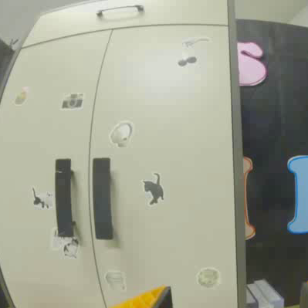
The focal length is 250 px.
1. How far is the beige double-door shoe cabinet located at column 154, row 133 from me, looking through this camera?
It's about 44.5 cm away.
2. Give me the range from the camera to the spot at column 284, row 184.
75.4 cm from the camera.
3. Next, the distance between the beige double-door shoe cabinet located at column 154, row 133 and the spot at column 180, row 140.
That's roughly 4.9 cm.
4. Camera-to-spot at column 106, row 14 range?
That's 53.7 cm.
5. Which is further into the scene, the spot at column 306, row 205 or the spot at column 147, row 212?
The spot at column 306, row 205 is the farther one.
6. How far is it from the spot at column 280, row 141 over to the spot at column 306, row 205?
~28.3 cm
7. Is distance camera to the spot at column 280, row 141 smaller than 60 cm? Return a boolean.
False
